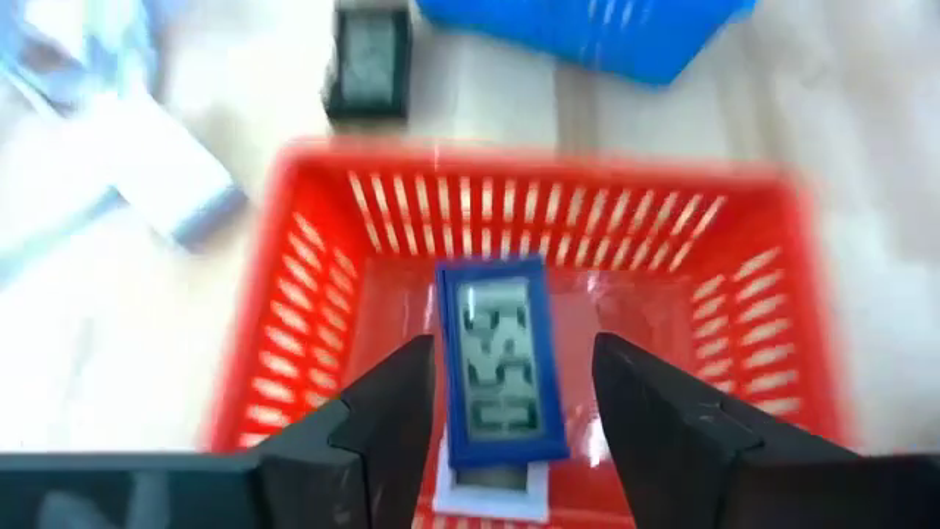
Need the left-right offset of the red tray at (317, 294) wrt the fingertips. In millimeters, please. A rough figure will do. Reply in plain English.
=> 61 mm to the left, roughly.
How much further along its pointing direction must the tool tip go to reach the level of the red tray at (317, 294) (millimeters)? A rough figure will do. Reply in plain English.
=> About 44 mm.
